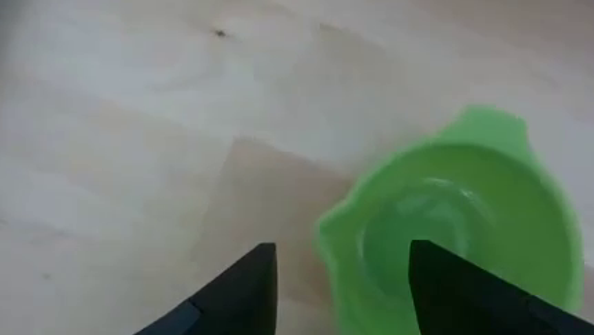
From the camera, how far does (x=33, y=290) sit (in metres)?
0.133

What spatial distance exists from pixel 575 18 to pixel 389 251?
103mm

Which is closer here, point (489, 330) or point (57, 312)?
point (489, 330)

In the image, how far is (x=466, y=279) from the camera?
0.081 meters

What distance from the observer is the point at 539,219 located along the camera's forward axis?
4.52 inches

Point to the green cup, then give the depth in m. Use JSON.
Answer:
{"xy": [463, 228], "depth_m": 0.125}

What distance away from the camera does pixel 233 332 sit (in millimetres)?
64

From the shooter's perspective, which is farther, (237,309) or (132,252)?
(132,252)

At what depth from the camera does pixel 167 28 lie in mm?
143

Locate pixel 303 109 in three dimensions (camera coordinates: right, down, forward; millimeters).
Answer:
(2, -18, 143)

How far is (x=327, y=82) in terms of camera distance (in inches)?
5.68

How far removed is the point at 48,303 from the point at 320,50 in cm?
11.5

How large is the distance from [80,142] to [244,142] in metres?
0.051

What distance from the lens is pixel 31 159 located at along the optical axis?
137 millimetres

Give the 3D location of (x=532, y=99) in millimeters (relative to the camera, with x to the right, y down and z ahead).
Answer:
(78, -22, 147)

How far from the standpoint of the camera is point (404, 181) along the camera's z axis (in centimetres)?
12.3
